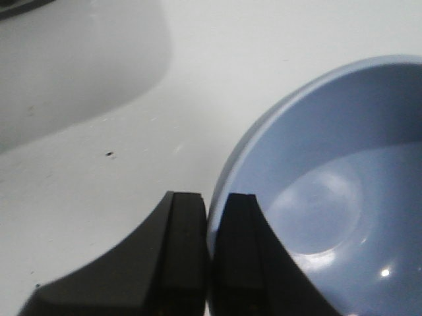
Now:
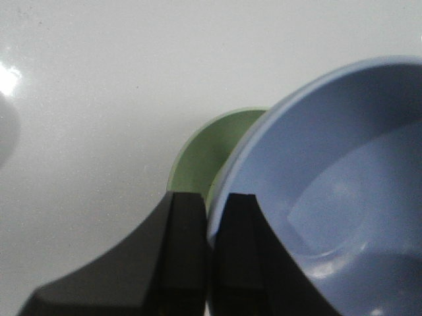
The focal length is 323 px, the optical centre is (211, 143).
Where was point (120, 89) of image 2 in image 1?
[264, 58]
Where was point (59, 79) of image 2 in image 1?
[214, 32]
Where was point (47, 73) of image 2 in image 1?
[206, 22]
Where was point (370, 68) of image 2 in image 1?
moved
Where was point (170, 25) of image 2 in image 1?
[323, 14]
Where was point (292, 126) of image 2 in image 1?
moved
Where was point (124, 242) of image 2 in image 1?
on the gripper
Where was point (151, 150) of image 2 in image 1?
hidden
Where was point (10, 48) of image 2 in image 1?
out of view
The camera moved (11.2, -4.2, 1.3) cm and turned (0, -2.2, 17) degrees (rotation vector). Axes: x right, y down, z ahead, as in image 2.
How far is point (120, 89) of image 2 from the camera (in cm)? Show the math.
In image 1: (264, 58)
Lens distortion: small
With the camera's turn undone = (264, 58) rotated by (0, 2.2, -17) degrees = (249, 44)
Disparity in x = 249 − 120 = 129 px
Pixels from centre = 249 − 211 = 38 px
Depth = (focal length × move right − pixels from centre × move ahead) / disparity = (323 × 11.2 − 38 × 1.3) / 129 = (3617.6 − 49.4) / 129 = 3568.2 / 129 = 27.7 cm
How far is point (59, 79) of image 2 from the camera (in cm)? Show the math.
In image 1: (214, 32)
Lens distortion: small
With the camera's turn undone = (214, 32) rotated by (0, 2.2, -17) degrees = (194, 34)
Disparity in x = 194 − 59 = 135 px
Pixels from centre = 194 − 211 = -17 px
Depth = (focal length × move right − pixels from centre × move ahead) / disparity = (323 × 11.2 − (-17) × 1.3) / 135 = (3617.6 − (-22.1)) / 135 = 3639.7 / 135 = 27.0 cm
